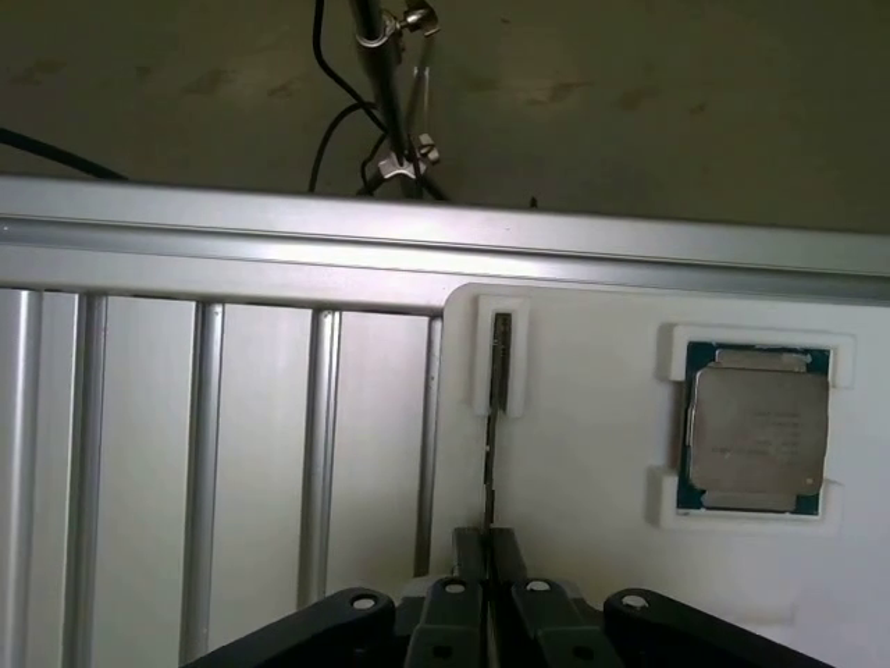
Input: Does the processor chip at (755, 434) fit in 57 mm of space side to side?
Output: yes
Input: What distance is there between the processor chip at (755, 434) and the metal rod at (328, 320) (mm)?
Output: 140
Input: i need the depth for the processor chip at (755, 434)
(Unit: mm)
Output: 166
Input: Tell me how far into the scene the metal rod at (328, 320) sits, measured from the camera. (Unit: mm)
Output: 185
